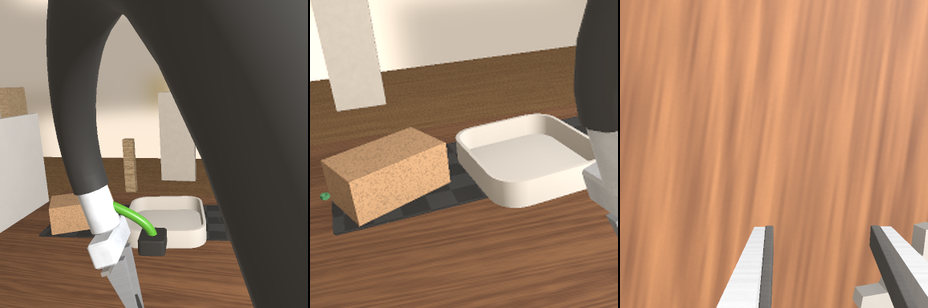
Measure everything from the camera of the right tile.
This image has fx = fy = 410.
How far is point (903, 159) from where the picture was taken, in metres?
It's roughly 0.117 metres from the lens.
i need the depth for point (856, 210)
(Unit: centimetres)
It's 11.6 centimetres away.
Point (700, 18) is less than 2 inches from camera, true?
no
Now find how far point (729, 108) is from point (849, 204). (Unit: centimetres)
Looks like 4.3 centimetres.
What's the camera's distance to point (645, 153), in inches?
Looks like 4.4 inches.
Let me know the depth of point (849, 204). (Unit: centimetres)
It's roughly 11.6 centimetres from the lens.
